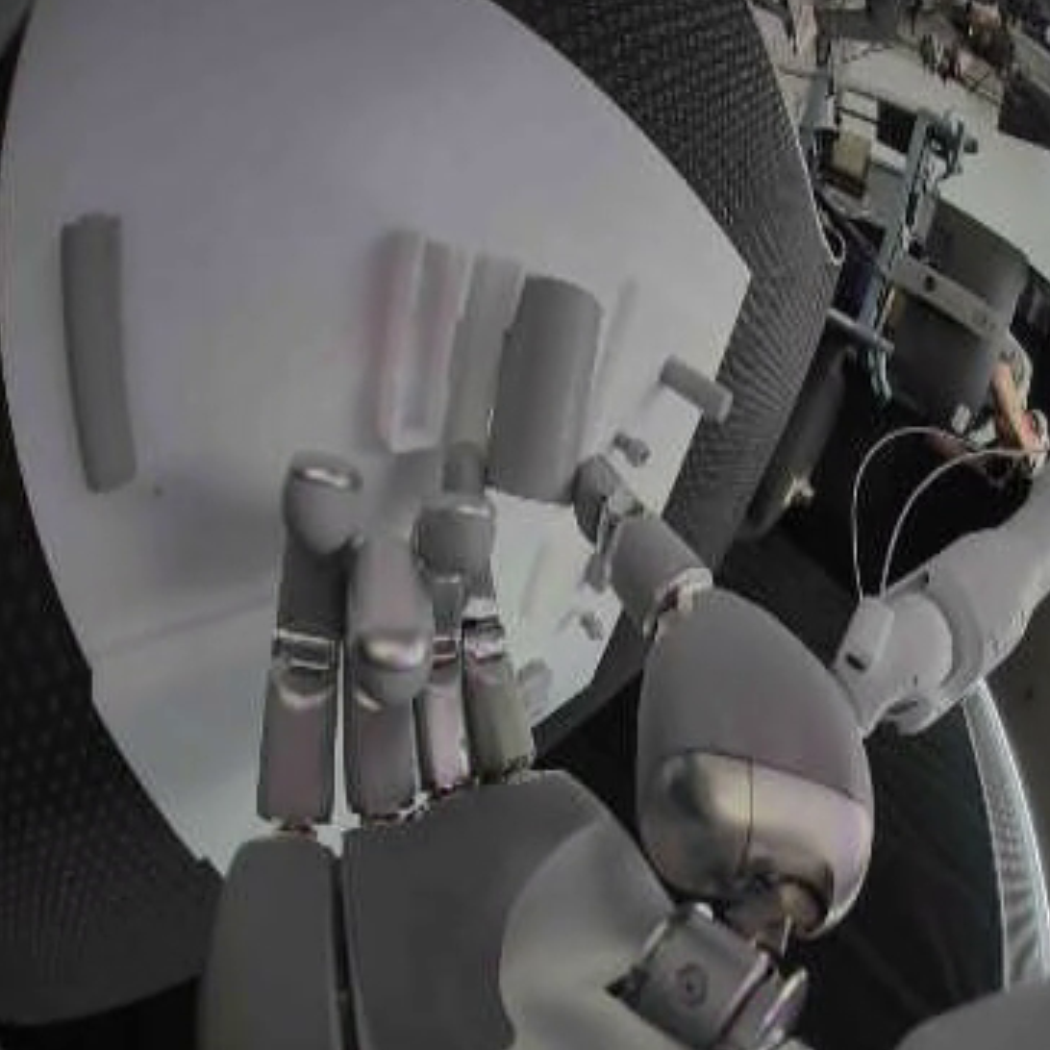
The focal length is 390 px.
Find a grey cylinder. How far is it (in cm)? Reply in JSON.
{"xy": [546, 387], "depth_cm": 11.8}
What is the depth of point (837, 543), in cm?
198.7
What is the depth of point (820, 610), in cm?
183.7
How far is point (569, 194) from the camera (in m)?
0.123
